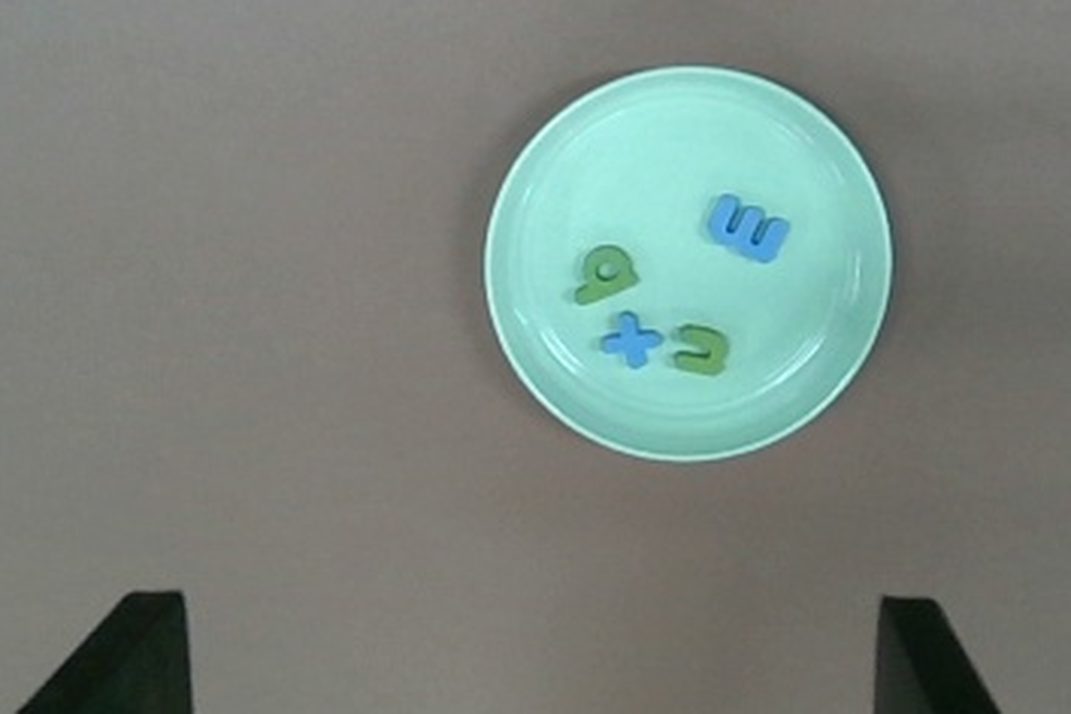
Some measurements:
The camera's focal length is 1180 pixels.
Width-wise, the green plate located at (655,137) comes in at 0.200 metres.
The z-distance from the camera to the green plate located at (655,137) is 0.586 metres.
